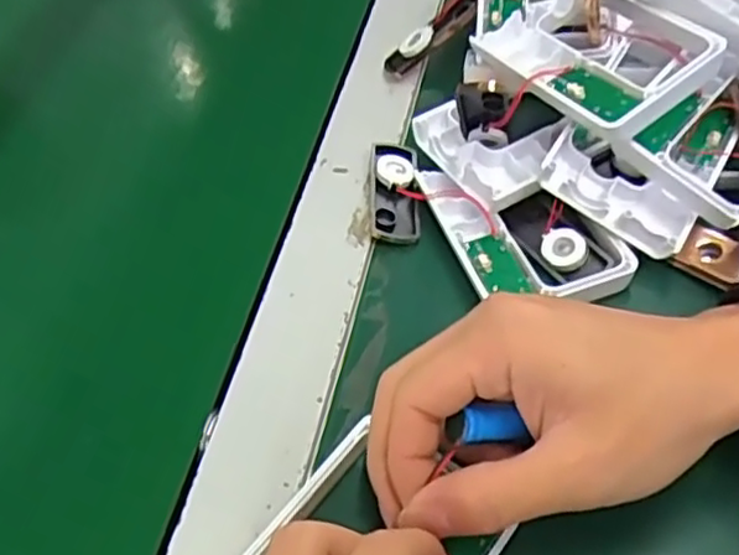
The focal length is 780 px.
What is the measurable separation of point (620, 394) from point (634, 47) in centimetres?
19.9

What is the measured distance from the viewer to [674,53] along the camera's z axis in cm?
33.9

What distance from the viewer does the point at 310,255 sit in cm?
35.4

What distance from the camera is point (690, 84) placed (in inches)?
12.31

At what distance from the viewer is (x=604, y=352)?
0.231m

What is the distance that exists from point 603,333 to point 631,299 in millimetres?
99

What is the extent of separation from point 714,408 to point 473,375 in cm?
7.4

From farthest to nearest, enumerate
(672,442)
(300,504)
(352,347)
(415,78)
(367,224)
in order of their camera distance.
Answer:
(415,78) > (367,224) > (352,347) > (300,504) > (672,442)

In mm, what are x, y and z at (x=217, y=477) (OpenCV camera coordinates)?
(-56, 74, 290)

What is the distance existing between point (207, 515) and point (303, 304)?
3.85 inches

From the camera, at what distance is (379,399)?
0.875ft

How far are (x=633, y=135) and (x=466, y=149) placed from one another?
0.078 metres

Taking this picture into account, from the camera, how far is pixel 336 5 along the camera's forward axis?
1239 mm

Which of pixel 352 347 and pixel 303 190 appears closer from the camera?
pixel 352 347

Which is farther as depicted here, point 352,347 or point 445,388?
point 352,347

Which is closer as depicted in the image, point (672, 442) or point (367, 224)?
point (672, 442)

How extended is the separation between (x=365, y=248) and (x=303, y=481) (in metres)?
0.112

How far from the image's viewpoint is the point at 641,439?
0.225 meters

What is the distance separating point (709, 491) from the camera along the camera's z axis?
0.867 ft

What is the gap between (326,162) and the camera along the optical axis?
0.393m

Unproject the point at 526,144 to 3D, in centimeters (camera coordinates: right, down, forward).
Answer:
(7.3, -6.2, 35.8)

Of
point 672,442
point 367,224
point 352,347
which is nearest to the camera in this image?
point 672,442

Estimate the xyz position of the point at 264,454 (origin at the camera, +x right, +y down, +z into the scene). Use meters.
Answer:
(-0.039, 0.066, 0.295)
